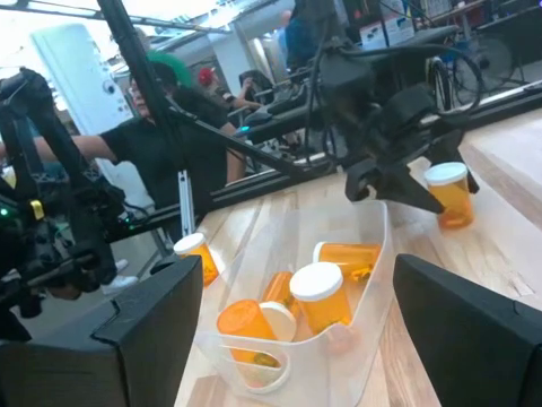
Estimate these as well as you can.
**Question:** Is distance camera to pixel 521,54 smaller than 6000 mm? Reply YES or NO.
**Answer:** YES

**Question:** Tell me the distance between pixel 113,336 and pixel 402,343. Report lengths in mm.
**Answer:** 294 mm

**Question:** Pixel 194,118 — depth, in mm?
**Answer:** 761 mm

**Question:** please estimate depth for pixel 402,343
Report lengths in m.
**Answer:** 0.303 m

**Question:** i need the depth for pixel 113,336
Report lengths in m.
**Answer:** 0.059 m

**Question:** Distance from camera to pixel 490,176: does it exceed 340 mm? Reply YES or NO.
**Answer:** YES

